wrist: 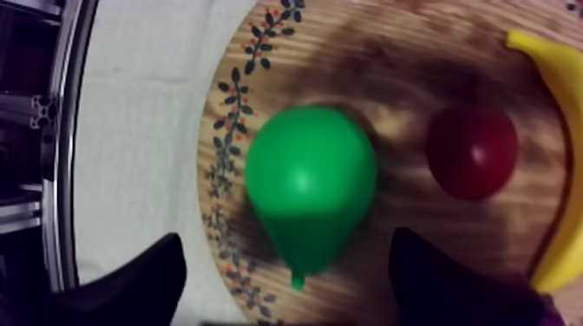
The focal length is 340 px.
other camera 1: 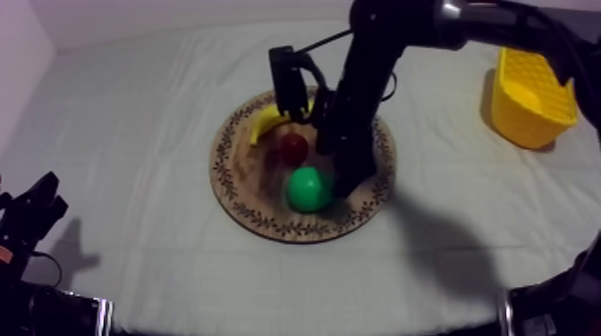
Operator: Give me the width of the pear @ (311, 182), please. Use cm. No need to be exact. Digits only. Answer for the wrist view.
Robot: 6
